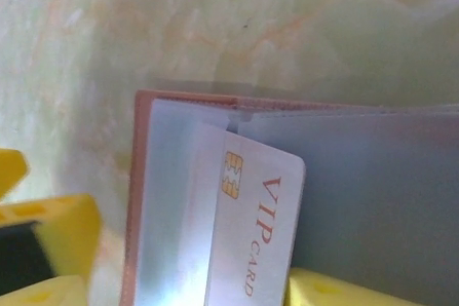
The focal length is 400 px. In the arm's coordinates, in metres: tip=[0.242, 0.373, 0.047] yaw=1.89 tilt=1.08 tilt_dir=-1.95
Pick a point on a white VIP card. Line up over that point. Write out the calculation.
White VIP card: at (254, 267)
Spot straight below the gripper: (229, 282)
Offset right in the image ≈ 0.010 m
Offset up in the image ≈ 0.005 m
Image right, in the arm's axes = (cos(yaw), sin(yaw)) = (cos(1.89), sin(1.89)) = (-0.314, 0.949)
Image up, in the arm's axes = (-sin(yaw), cos(yaw)) = (-0.949, -0.314)
Move = offset right × image right + offset up × image up = 0.010 × (-0.314, 0.949) + 0.005 × (-0.949, -0.314) = (-0.008, 0.008) m
New position = tip + move = (0.242, 0.373) + (-0.008, 0.008) = (0.234, 0.381) m
Distance to move = √((-0.008)² + 0.008²) = 0.011 m
Already lined up (within 0.02 m)? 0.011 < 0.02, so yes
